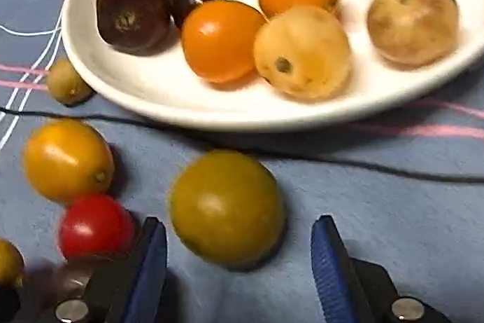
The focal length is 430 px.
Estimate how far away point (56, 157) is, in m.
0.162
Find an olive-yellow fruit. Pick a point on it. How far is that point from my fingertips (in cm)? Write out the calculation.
Where the fingertips would meet: at (245, 238), depth: about 12.9 cm
Olive-yellow fruit: at (226, 209), depth: about 13.0 cm
Ahead = object depth - fingertip depth = 13.0 - 12.9 = 0.1 cm
Right of the fingertips: about -0.6 cm
Down from the fingertips: about -0.9 cm
Straight-line distance = sqrt(ahead^2 + right^2 + down^2) = sqrt(0.1^2 + (-0.6)^2 + (-0.9)^2) = 1.1 cm
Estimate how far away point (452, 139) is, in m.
0.151
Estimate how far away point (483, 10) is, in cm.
16.9
